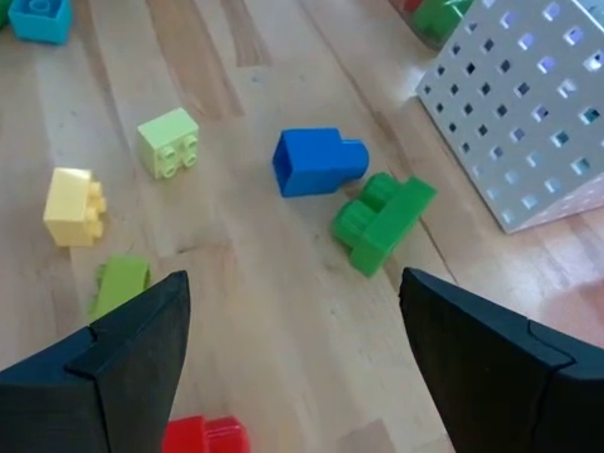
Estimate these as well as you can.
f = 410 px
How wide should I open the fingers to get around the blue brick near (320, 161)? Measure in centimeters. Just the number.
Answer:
4.2
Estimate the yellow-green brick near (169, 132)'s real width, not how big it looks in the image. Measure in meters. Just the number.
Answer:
0.040
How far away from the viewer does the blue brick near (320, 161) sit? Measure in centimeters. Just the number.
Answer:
25.4
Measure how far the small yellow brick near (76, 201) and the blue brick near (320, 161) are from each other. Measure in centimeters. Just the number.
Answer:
14.1
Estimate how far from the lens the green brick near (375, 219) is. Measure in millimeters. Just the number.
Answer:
240
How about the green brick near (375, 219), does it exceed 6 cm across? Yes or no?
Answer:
No.
